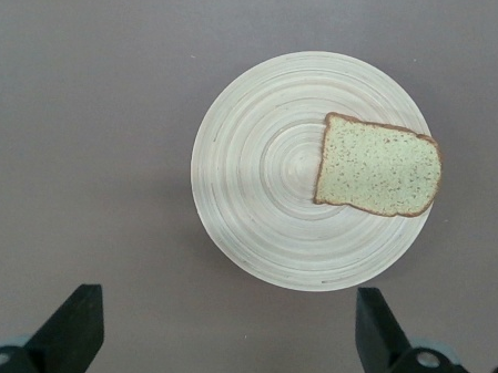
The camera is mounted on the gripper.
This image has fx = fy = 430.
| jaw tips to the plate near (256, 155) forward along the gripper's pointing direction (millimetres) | 385 |
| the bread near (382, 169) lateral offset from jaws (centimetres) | 15.6 right |
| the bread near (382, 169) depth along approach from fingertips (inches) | 13.7 |
